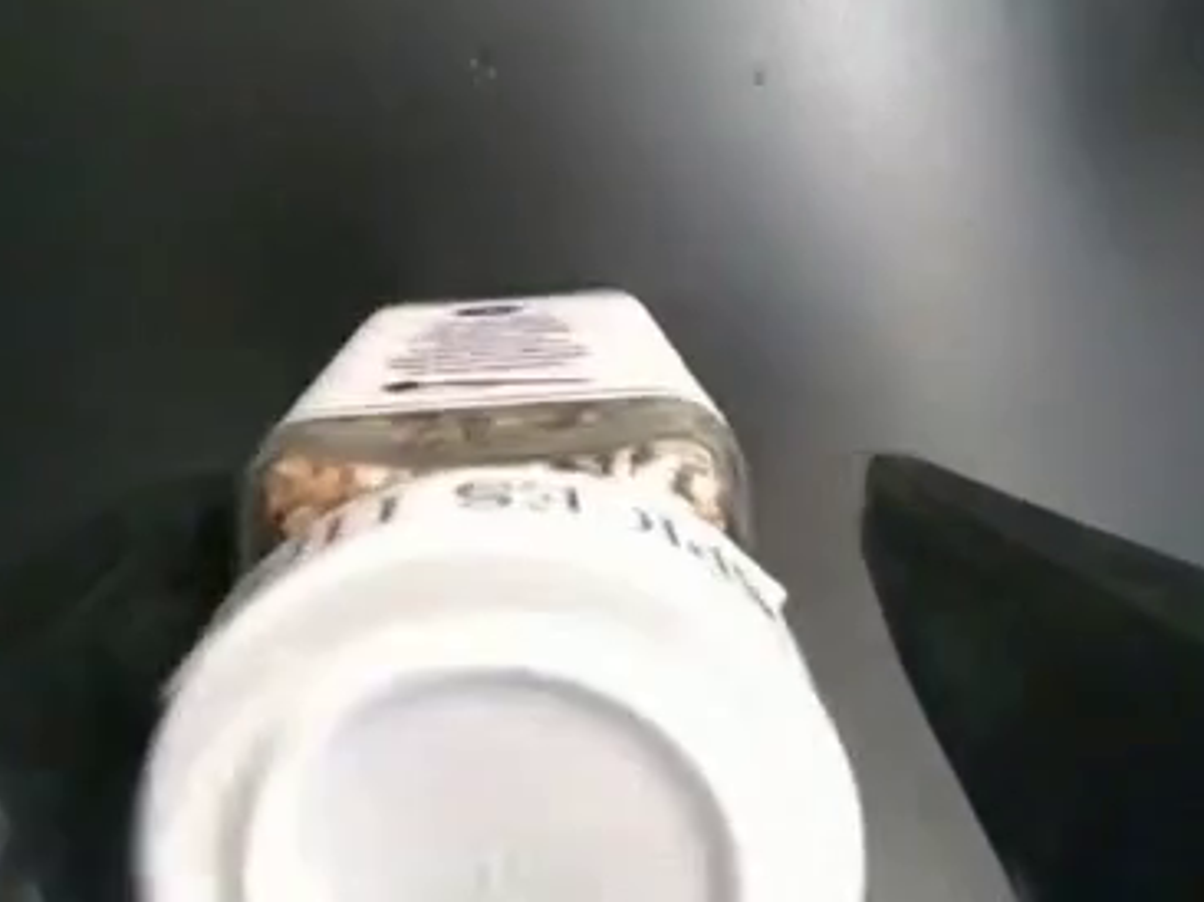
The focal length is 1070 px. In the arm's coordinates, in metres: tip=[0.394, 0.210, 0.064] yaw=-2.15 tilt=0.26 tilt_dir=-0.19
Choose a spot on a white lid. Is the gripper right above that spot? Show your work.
White lid: at (495, 706)
Spot straight below the gripper: (563, 496)
Offset right in the picture ≈ -0.003 m
Offset up in the picture ≈ 0.001 m
Picture right, in the arm's axes = (cos(yaw), sin(yaw)) = (cos(-2.15), sin(-2.15)) = (-0.547, -0.837)
Picture up, in the arm's axes = (-sin(yaw), cos(yaw)) = (0.837, -0.547)
Move = offset right × picture right + offset up × picture up = -0.003 × (-0.547, -0.837) + 0.001 × (0.837, -0.547) = (0.002, 0.002) m
Goal = tip + move = (0.394, 0.210) + (0.002, 0.002) = (0.396, 0.212) m
Distance to move = √(0.002² + 0.002²) = 0.003 m
Lined up (within 0.02 m)? 0.003 < 0.02, so yes
